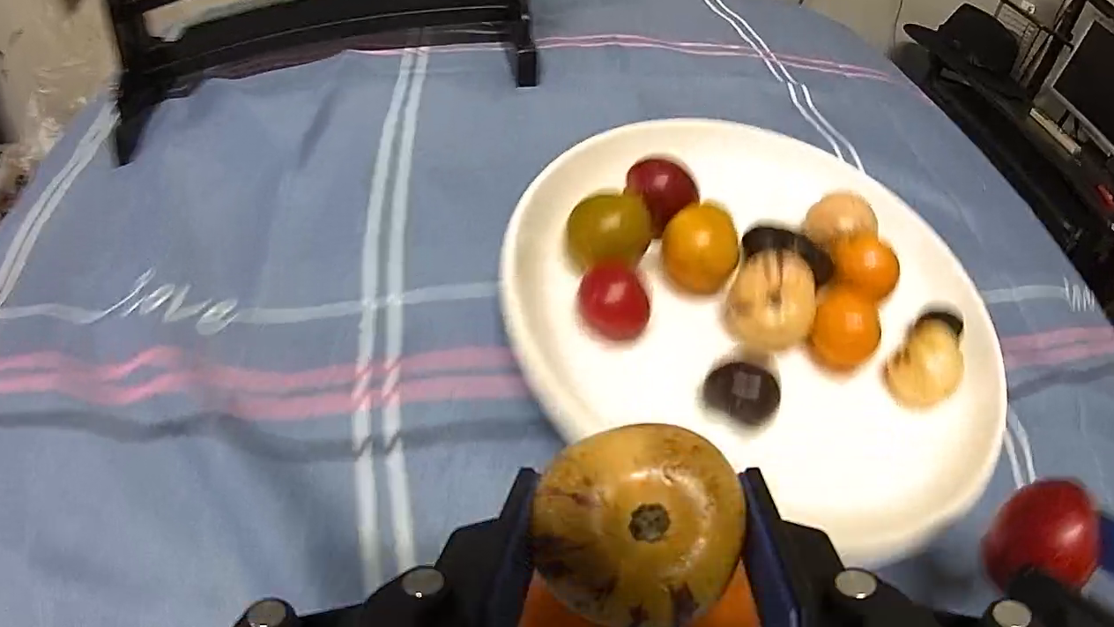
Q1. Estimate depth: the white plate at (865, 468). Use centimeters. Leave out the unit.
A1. 22.2

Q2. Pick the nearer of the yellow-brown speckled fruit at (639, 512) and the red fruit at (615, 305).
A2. yellow-brown speckled fruit

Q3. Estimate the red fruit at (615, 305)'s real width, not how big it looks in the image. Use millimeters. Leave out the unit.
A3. 29

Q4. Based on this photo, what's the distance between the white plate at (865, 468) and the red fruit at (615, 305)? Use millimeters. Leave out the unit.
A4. 131

